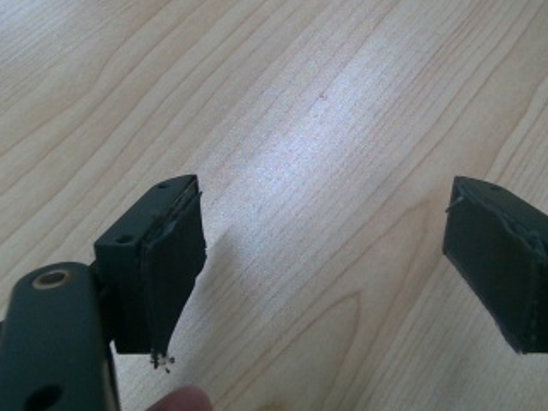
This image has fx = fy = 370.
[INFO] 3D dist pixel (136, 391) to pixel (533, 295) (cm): 11
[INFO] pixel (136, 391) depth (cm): 11
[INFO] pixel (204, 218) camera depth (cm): 13
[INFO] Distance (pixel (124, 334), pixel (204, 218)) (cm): 5
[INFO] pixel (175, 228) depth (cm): 9
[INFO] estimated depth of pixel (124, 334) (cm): 8
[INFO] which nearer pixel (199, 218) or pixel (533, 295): pixel (533, 295)
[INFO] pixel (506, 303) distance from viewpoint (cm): 7
